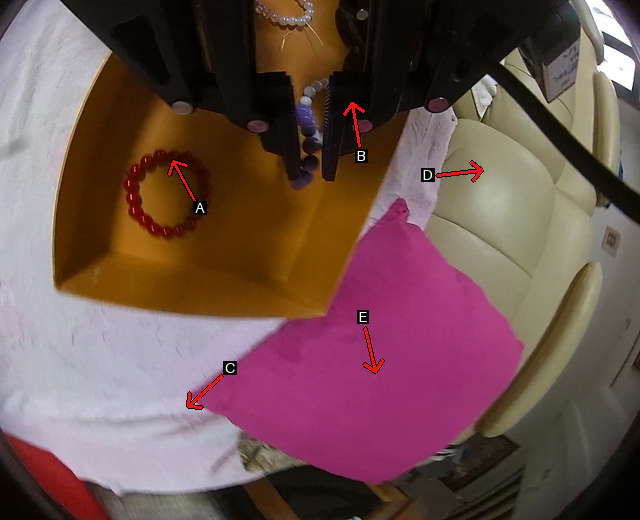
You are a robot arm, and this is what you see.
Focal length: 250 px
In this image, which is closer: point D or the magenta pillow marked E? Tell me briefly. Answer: The magenta pillow marked E is closer to the camera.
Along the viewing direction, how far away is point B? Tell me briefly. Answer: Approximately 0.07 m.
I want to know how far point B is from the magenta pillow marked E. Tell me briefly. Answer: The distance is about 0.26 m.
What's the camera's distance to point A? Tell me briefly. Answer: About 0.14 m from the camera.
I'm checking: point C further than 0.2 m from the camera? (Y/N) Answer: Y
